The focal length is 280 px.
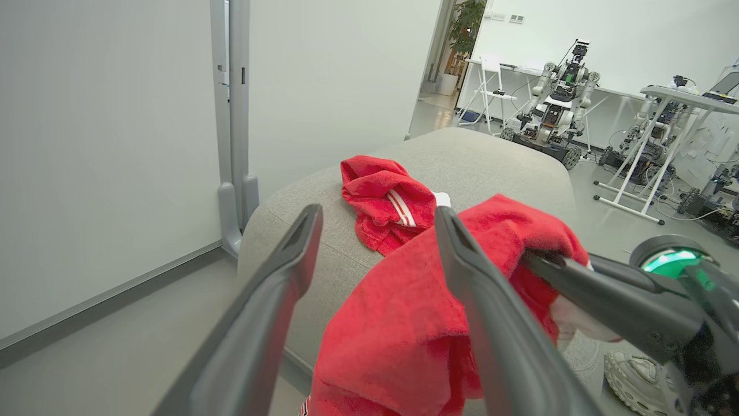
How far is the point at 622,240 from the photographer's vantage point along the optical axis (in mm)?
1485

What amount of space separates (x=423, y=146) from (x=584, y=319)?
28.02 inches

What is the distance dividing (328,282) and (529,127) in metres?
2.495

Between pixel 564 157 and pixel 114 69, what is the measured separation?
272.4cm

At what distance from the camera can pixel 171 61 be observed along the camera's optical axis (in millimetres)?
485

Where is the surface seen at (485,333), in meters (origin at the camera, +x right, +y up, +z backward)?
(0.026, -0.031, -0.063)

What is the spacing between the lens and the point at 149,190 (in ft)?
1.761

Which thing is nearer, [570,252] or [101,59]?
[570,252]

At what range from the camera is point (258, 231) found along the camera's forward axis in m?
0.451

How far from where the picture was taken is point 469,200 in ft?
1.728

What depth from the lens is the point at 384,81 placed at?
1099 millimetres

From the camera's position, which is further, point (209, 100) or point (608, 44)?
point (608, 44)

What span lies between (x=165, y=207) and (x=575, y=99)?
8.734ft

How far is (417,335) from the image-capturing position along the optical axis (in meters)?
0.108

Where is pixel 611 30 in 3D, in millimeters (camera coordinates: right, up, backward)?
(2415, 1688, -2707)

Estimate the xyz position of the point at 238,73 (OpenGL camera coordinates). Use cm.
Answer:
(-28.6, 27.1, -60.5)

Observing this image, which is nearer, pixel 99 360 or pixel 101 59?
pixel 101 59

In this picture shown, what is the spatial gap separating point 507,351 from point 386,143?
4.267 ft

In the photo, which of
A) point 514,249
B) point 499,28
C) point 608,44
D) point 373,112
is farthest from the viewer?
point 499,28

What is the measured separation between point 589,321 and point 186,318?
718 millimetres

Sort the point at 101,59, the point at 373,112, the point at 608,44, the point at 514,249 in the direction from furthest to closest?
the point at 608,44, the point at 373,112, the point at 101,59, the point at 514,249

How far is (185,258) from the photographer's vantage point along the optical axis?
2.183ft

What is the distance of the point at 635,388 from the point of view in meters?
0.575
